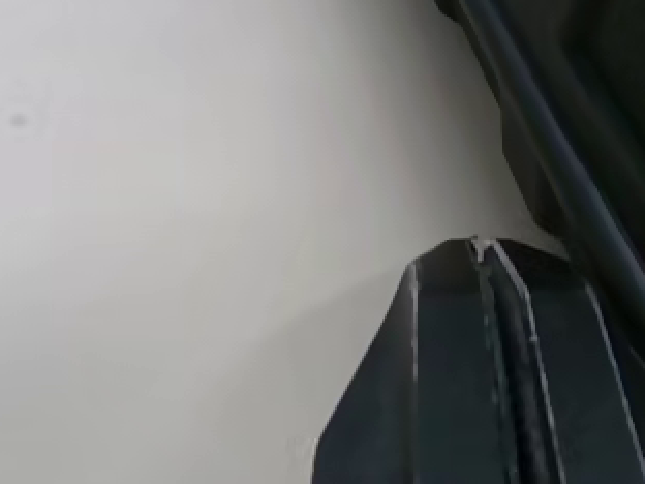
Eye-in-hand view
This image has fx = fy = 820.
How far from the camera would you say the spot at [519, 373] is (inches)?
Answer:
The camera is 2.5 inches from the spot at [519, 373].
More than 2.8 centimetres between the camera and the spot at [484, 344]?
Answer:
Yes.
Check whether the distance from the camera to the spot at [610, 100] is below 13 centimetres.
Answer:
Yes.
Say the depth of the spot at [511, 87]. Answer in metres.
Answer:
0.092 metres, roughly.
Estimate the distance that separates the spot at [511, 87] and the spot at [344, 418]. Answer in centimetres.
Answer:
It's about 4.7 centimetres.
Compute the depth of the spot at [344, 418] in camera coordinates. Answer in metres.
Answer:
About 0.063 metres from the camera.
